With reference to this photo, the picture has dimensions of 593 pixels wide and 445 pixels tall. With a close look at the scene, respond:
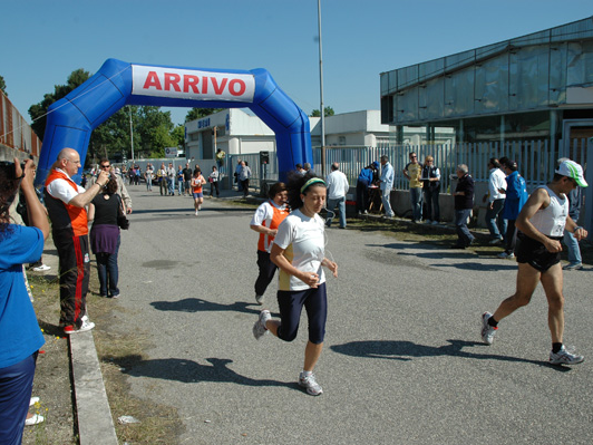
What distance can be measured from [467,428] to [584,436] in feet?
2.40

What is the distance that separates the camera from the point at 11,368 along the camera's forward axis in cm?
240

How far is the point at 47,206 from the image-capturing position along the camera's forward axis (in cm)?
550

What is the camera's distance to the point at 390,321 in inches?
232

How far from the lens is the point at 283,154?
17.8 meters

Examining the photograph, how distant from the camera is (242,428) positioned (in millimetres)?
3651

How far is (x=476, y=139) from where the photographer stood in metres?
22.9

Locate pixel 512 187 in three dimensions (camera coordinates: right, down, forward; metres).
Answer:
(3.80, -0.61, 9.32)

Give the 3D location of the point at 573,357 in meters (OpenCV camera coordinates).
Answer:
(2.34, 1.14, 4.48)

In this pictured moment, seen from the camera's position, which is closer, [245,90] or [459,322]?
[459,322]

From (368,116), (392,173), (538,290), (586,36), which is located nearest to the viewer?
(538,290)

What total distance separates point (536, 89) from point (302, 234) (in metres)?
18.7

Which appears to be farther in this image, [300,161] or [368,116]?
[368,116]

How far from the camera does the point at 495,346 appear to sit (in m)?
5.05

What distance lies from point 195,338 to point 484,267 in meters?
5.34

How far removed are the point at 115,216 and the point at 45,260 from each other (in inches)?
140

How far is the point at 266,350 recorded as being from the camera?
16.7 feet

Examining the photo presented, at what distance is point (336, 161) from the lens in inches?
756

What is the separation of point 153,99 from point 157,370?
12280mm

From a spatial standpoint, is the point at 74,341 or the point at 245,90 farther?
the point at 245,90

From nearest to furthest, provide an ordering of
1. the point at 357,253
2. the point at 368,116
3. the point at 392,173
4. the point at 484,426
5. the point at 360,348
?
1. the point at 484,426
2. the point at 360,348
3. the point at 357,253
4. the point at 392,173
5. the point at 368,116

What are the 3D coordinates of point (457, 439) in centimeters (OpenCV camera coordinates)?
(105, 141, 344)

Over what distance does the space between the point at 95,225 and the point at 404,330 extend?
4.09 metres
